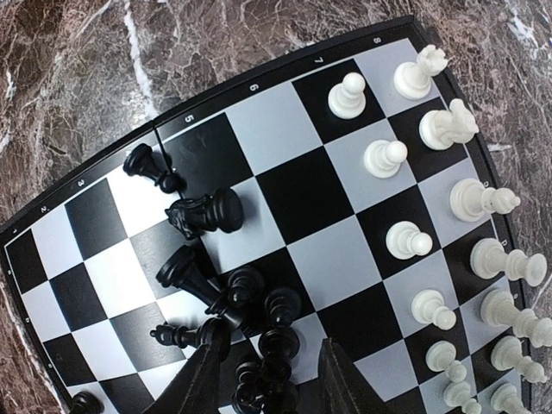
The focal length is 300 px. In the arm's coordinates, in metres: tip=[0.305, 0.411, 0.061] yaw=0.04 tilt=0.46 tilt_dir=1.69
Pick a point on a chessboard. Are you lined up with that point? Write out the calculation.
Chessboard: pixel (84, 250)
Where the gripper would land: (271, 336)
Error right in the image ≈ -0.093 m
Error up in the image ≈ 0.032 m
Image right, in the arm's axes = (cos(yaw), sin(yaw)) = (cos(0.04), sin(0.04)) = (0.999, 0.040)
Image up, in the arm's axes = (-sin(yaw), cos(yaw)) = (-0.040, 0.999)
Move = error right × image right + error up × image up = -0.093 × (0.999, 0.040) + 0.032 × (-0.040, 0.999) = (-0.094, 0.028) m
New position = tip + move = (0.305, 0.411) + (-0.094, 0.028) = (0.211, 0.439) m
Distance to move = √((-0.094)² + 0.028²) = 0.098 m
Lined up (within 0.02 m)? 0.098 ≥ 0.02, so no
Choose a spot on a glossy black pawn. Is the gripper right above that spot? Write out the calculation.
Glossy black pawn: pixel (141, 164)
Where the gripper would land: (271, 336)
Error right in the image ≈ -0.052 m
Error up in the image ≈ 0.070 m
Image right, in the arm's axes = (cos(yaw), sin(yaw)) = (cos(0.04), sin(0.04)) = (0.999, 0.040)
Image up, in the arm's axes = (-sin(yaw), cos(yaw)) = (-0.040, 0.999)
Move = error right × image right + error up × image up = -0.052 × (0.999, 0.040) + 0.070 × (-0.040, 0.999) = (-0.055, 0.068) m
New position = tip + move = (0.305, 0.411) + (-0.055, 0.068) = (0.250, 0.479) m
Distance to move = √((-0.055)² + 0.068²) = 0.087 m
Lined up (within 0.02 m)? 0.087 ≥ 0.02, so no
